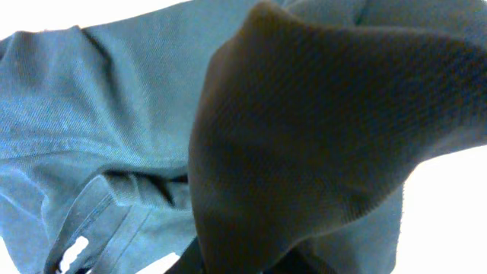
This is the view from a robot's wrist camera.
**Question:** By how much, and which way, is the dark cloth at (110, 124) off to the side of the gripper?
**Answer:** 73 mm left

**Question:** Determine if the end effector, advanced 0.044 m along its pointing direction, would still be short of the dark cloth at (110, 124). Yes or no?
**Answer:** Yes

